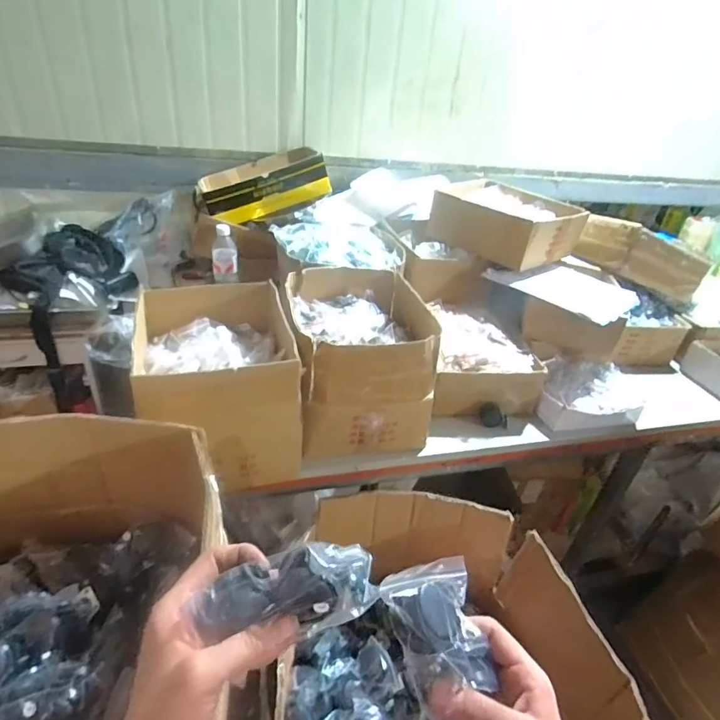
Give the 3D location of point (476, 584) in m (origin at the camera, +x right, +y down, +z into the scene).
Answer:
(0.220, 0.425, 0.877)

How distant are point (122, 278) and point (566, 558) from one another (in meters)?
1.516

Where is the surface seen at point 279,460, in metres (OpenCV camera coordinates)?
(-0.133, 0.166, 0.767)

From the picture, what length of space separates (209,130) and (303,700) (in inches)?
55.86

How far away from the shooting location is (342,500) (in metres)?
0.839

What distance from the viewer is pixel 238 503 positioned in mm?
1174

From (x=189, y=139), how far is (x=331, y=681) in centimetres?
140.7

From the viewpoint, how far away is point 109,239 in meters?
1.375

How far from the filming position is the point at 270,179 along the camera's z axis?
124.5 centimetres

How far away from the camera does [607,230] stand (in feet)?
4.115

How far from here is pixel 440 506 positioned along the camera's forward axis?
838 mm

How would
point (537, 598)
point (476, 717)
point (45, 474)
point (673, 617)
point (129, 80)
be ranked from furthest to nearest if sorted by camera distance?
point (129, 80), point (673, 617), point (537, 598), point (45, 474), point (476, 717)

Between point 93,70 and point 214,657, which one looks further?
point 93,70

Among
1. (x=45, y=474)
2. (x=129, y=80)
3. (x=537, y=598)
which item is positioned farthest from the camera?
(x=129, y=80)

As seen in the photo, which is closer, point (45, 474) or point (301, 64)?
point (45, 474)

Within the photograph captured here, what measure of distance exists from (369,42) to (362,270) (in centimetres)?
81.2

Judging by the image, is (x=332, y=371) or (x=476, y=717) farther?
(x=332, y=371)

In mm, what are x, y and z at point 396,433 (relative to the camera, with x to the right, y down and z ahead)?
(66, 135, 851)

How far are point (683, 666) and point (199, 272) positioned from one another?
1667mm

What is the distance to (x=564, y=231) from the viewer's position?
113.7 cm

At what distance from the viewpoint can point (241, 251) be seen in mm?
1252

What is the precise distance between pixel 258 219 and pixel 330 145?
16.07 inches

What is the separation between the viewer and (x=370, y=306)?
100.8 cm
